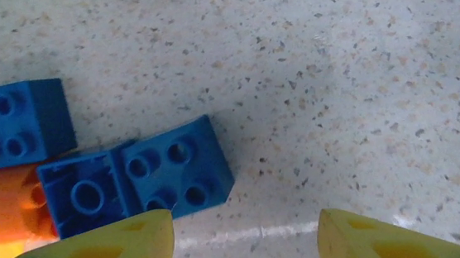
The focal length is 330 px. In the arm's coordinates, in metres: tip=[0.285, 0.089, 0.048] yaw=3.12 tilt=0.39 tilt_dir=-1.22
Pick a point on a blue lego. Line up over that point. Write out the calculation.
Blue lego: pixel (22, 122)
Going straight down, the gripper lands at: (259, 180)
Gap right in the picture: about -0.089 m
Gap up in the picture: about 0.026 m
Picture right, in the arm's axes = (cos(yaw), sin(yaw)) = (cos(3.12), sin(3.12)) = (-1.000, 0.022)
Picture up, in the arm's axes = (-sin(yaw), cos(yaw)) = (-0.022, -1.000)
Move = gap right * picture right + gap up * picture up = -0.089 * (-1.000, 0.022) + 0.026 * (-0.022, -1.000) = (0.088, -0.028) m
Goal = tip + move = (0.285, 0.089) + (0.088, -0.028) = (0.373, 0.061) m
Length of the move = sqrt(0.088^2 + (-0.028)^2) = 0.092 m
Lined up before the move (within 0.02 m)? 0.092 >= 0.02, so no
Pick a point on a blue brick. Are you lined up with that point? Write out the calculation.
Blue brick: pixel (83, 185)
Going straight down, the gripper lands at: (259, 180)
Gap right in the picture: about -0.065 m
Gap up in the picture: about 0.003 m
Picture right, in the arm's axes = (cos(yaw), sin(yaw)) = (cos(3.12), sin(3.12)) = (-1.000, 0.022)
Picture up, in the arm's axes = (-sin(yaw), cos(yaw)) = (-0.022, -1.000)
Move = gap right * picture right + gap up * picture up = -0.065 * (-1.000, 0.022) + 0.003 * (-0.022, -1.000) = (0.065, -0.004) m
Goal = tip + move = (0.285, 0.089) + (0.065, -0.004) = (0.350, 0.085) m
Length of the move = sqrt(0.065^2 + (-0.004)^2) = 0.065 m
Lined up (within 0.02 m)? 0.065 >= 0.02, so no
